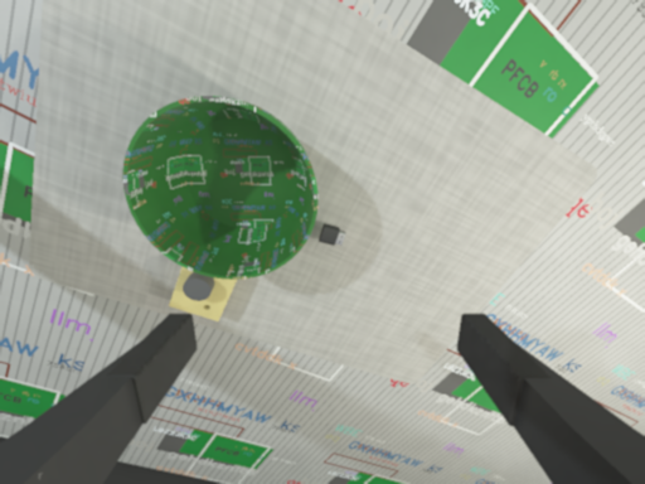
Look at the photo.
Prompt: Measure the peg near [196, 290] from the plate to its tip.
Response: 1.5 centimetres.

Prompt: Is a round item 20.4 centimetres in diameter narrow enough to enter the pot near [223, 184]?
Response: Nope.

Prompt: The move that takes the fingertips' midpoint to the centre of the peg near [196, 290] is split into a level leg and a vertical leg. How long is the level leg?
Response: 15.4 centimetres.

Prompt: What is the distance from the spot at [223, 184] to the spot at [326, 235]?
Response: 11.6 centimetres.

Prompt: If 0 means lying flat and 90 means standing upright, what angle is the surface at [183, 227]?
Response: 79 degrees.

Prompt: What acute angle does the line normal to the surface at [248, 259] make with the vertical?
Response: 84 degrees.

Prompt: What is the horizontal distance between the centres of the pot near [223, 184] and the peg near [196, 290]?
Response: 12.3 centimetres.

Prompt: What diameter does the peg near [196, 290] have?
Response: 2.9 centimetres.

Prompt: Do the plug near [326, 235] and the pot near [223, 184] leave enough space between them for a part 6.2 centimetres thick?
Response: Nope.

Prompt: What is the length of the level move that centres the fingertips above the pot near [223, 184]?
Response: 6.8 centimetres.

